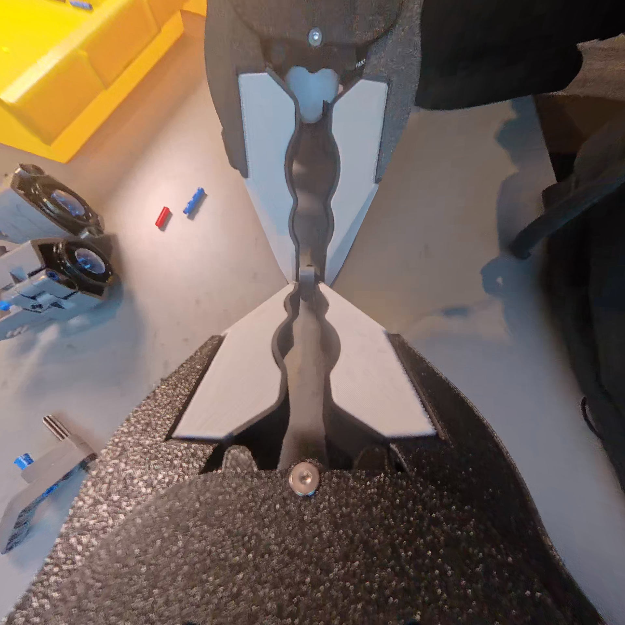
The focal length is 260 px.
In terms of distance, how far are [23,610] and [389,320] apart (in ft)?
0.528

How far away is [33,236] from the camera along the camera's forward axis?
14.7 cm

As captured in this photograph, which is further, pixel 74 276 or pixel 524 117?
pixel 524 117

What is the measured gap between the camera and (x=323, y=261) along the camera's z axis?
0.487 feet

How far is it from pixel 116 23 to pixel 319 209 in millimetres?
194

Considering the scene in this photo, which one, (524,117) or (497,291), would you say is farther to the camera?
(524,117)

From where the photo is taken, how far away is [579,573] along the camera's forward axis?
0.124m

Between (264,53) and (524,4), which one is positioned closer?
(264,53)

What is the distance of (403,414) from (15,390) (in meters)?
0.209

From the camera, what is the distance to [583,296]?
0.510 ft

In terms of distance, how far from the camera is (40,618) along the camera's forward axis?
0.128 ft

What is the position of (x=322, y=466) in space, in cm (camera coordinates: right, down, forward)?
(0.5, 8.0, 13.5)

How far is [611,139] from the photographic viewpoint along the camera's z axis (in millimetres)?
153

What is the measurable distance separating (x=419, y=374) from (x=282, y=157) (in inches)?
4.52

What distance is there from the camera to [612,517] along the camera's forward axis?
13.1 cm

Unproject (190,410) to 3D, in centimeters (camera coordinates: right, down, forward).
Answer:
(-3.2, 2.6, 6.9)

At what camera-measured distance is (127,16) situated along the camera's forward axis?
0.628 ft
